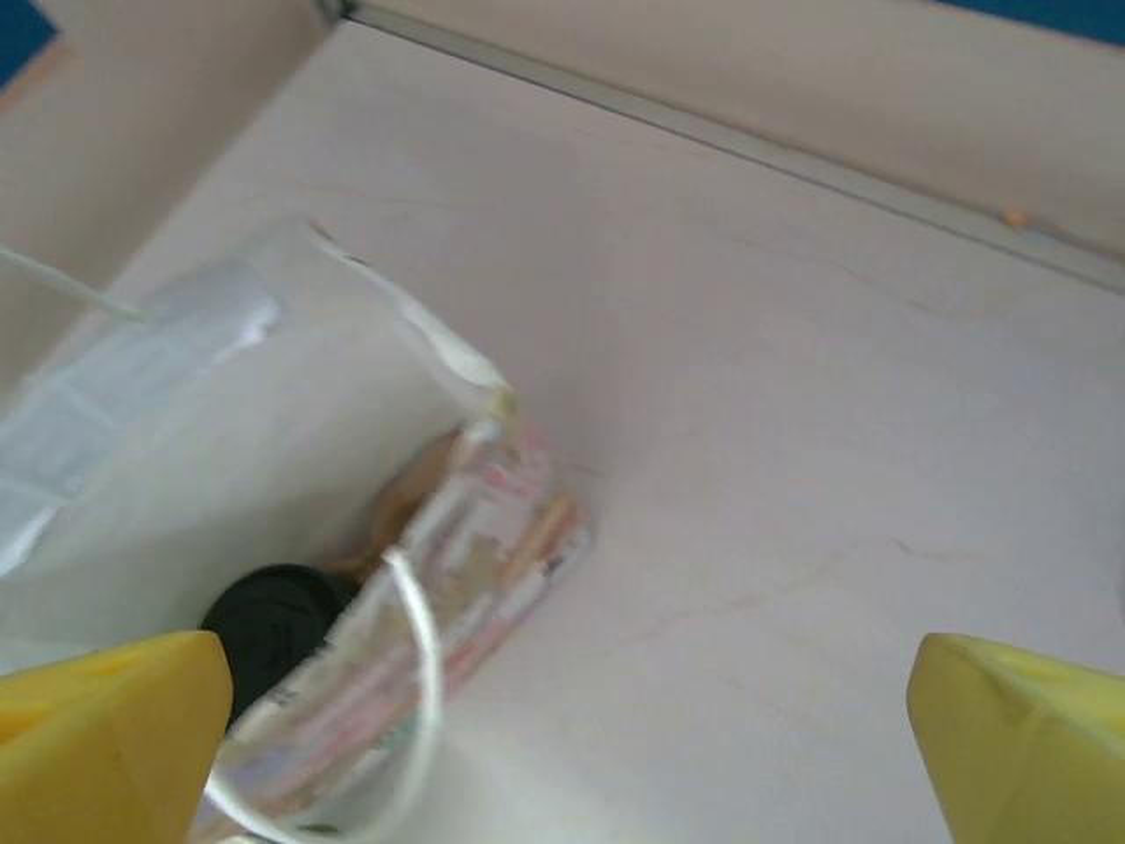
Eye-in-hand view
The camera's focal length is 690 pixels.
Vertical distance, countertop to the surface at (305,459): 11.8 cm.
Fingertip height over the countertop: 35.1 cm.
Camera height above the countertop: 45.0 cm.
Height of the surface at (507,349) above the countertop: 0.0 cm.
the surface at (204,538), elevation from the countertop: 13.2 cm.
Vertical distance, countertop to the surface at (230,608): 12.3 cm.
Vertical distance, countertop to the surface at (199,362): 22.6 cm.
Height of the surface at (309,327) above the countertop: 20.7 cm.
